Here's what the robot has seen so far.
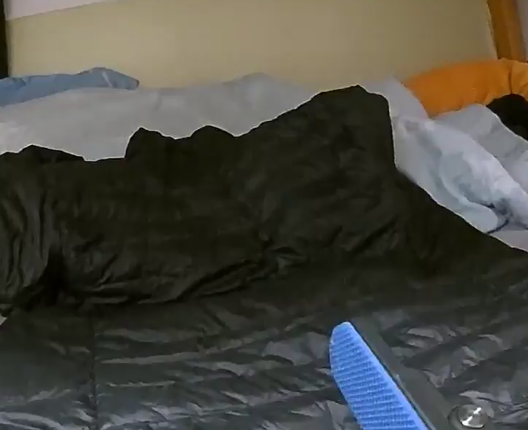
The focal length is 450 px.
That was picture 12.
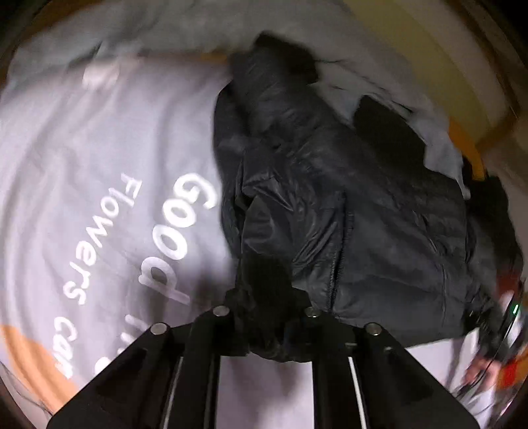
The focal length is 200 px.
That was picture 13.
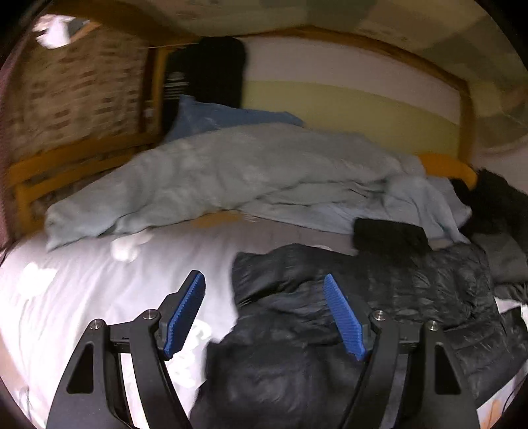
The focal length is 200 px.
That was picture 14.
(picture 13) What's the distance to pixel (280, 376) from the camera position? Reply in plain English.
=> Roughly 121 millimetres from the viewpoint.
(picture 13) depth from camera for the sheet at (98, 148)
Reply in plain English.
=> 133 millimetres from the camera.
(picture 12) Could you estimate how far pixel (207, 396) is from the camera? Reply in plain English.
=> Approximately 267 millimetres.
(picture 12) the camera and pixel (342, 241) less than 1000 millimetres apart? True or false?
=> true
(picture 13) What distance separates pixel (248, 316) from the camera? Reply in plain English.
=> I'd say 84 millimetres.
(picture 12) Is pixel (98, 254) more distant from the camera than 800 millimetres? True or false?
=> false
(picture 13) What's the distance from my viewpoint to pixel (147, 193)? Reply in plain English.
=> 140 millimetres, roughly.
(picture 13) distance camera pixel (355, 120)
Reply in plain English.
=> Maybe 415 millimetres.
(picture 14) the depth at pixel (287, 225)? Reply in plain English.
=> About 572 millimetres from the camera.
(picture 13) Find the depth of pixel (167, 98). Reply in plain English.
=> The depth is 199 millimetres.
